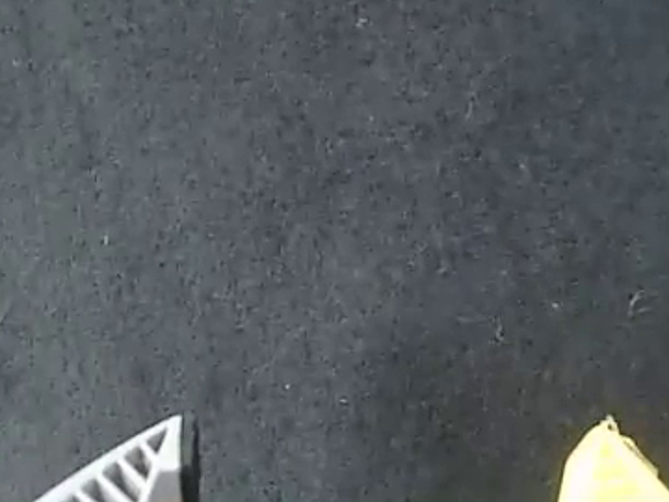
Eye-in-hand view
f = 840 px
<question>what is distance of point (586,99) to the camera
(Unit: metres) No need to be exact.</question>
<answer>Approximately 0.16 m.</answer>
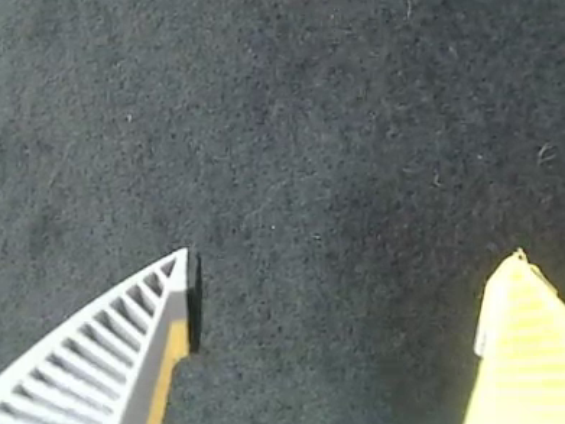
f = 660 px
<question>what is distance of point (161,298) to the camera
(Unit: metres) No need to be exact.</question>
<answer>Approximately 0.11 m.</answer>
